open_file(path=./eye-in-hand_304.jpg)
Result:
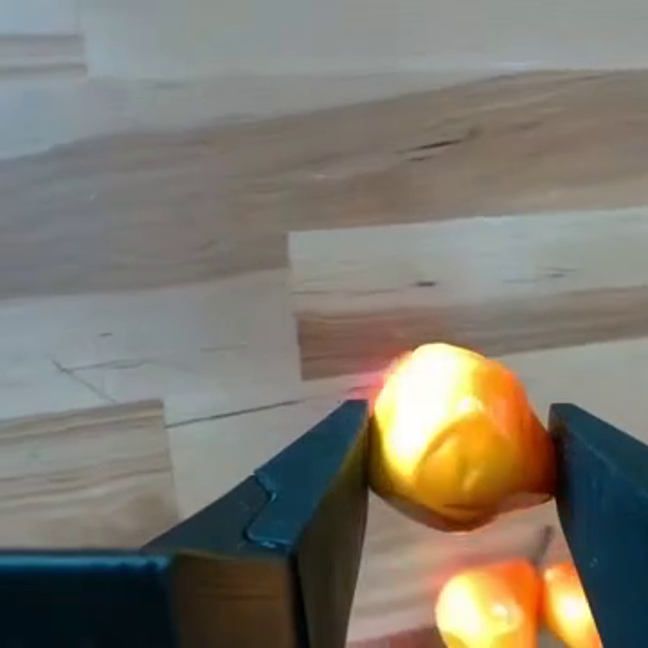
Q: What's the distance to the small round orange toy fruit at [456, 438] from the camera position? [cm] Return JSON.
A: {"estimate_cm": 8.4}
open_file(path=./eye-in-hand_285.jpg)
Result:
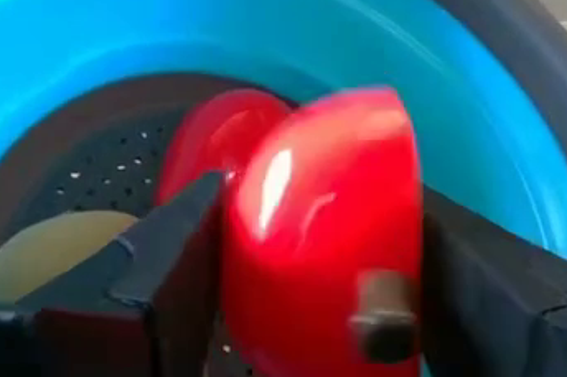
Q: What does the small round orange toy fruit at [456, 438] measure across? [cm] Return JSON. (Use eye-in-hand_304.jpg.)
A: {"estimate_cm": 2.9}
